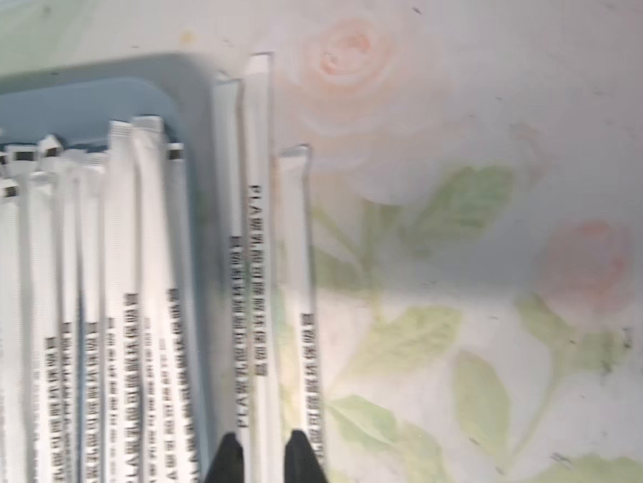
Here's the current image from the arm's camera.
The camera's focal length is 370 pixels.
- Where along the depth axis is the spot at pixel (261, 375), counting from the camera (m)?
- about 0.189 m
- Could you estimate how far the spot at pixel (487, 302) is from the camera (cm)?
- about 20.2 cm
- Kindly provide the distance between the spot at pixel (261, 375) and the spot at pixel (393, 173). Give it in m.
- about 0.118 m
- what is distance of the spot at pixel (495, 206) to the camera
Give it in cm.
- about 20.4 cm
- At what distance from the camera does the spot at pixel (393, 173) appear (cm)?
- about 20.0 cm
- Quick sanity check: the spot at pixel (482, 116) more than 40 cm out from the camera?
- no
